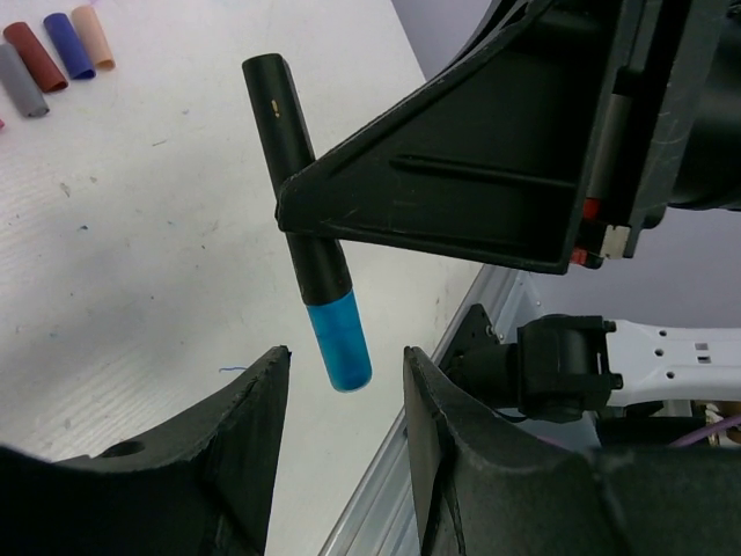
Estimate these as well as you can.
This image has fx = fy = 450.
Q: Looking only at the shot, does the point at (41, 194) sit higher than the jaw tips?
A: Yep.
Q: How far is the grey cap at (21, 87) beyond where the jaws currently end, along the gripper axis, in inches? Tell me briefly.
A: 5.2 inches along the approach axis.
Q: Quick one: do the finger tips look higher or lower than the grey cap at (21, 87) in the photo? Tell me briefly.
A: In the photo, the finger tips appear lower than the grey cap at (21, 87).
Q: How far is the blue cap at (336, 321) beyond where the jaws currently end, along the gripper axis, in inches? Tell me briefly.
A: 0.2 inches along the approach axis.
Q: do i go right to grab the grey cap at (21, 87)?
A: Nope
